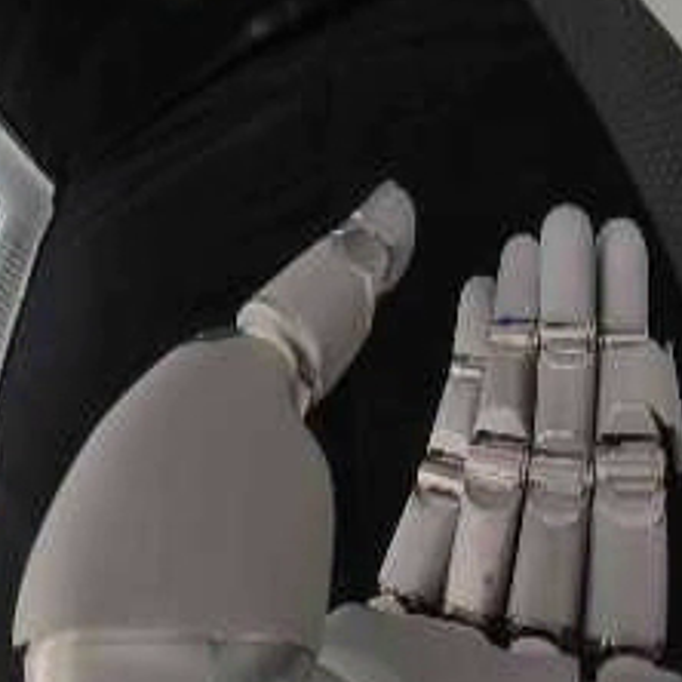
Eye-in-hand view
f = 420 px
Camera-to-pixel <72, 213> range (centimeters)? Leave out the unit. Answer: 136.3
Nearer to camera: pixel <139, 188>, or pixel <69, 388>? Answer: pixel <69, 388>
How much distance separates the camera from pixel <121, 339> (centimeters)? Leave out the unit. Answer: 90.6
